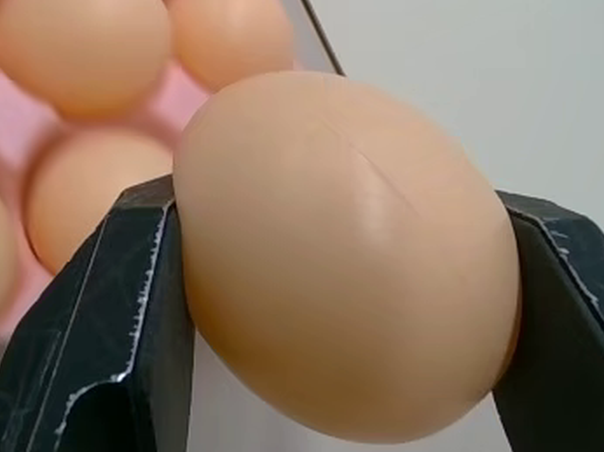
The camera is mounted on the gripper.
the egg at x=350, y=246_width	3.8 cm
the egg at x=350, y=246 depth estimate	7.4 cm
